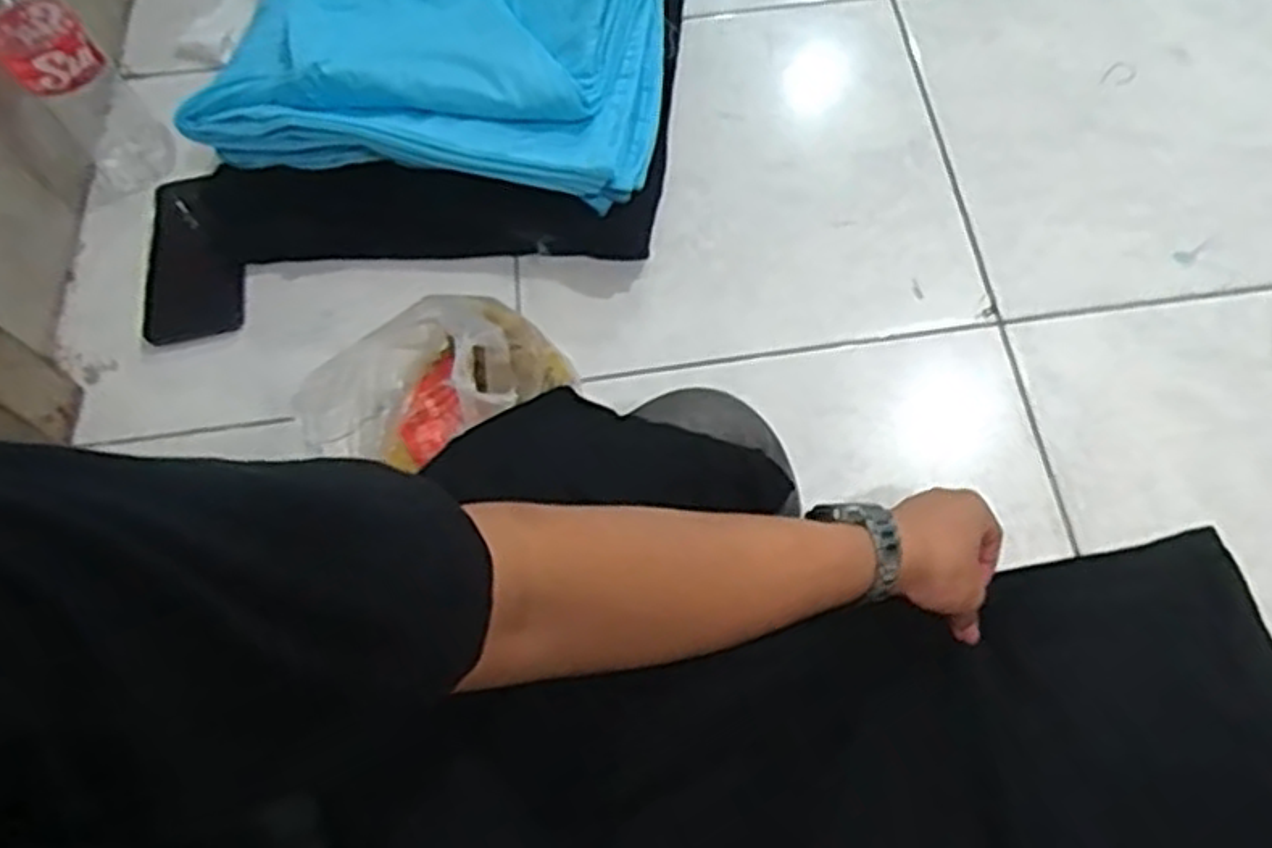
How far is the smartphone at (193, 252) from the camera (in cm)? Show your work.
Edge pixels: (194, 179), (194, 341)
Real size parallel to the image plane ≈ 14.1 cm
Size in pixels = 341 - 179 = 162 px
Focal length ≈ 940 px
Distance = focal length × real size / size in pixels = 940 × 14.1 / 162 = 81.8 cm
